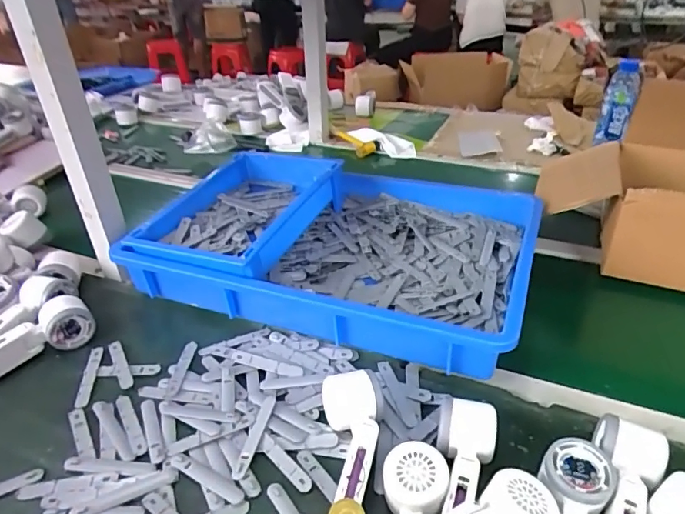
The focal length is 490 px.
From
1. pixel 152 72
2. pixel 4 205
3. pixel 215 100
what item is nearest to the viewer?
pixel 4 205

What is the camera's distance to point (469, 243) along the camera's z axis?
0.778 metres

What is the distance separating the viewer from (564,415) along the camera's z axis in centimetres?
54.3

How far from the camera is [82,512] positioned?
1.549 feet

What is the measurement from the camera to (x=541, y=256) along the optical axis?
0.821 m

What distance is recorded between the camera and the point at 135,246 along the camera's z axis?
2.315ft

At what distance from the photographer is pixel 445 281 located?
2.329ft

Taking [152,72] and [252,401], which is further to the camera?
[152,72]

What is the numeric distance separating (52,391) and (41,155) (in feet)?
2.805

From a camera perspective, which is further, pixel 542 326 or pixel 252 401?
pixel 542 326

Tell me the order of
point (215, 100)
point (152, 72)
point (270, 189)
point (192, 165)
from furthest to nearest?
point (152, 72) > point (215, 100) > point (192, 165) > point (270, 189)

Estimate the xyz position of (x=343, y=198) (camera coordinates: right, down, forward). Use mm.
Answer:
(2, -110, 917)

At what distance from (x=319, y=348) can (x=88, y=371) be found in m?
0.301

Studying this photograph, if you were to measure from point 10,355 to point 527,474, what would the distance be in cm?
62.2

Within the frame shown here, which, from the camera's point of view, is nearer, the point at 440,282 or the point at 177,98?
the point at 440,282

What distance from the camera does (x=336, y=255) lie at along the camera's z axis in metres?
0.784

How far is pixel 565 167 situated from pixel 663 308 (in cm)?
34.7

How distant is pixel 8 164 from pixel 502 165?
120.9 cm

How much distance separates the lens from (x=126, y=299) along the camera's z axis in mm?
756

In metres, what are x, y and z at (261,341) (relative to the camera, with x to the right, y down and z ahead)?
(-0.110, 0.114, 0.662)

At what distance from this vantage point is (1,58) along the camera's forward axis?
2.048 metres

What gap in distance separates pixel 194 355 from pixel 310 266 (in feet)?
0.670

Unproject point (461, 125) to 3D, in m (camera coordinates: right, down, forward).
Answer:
(0.358, -0.398, 1.477)
